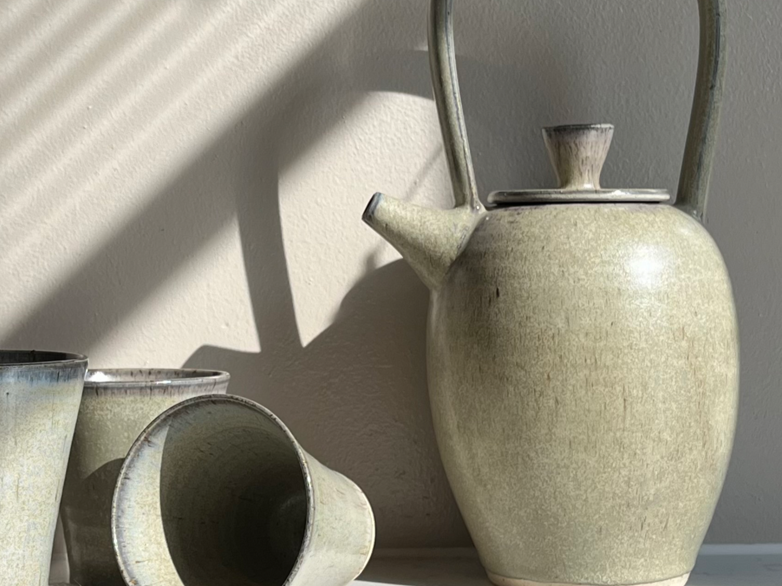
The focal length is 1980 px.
Taking its longest dimension, the teapot lid measures about 0.069 meters.
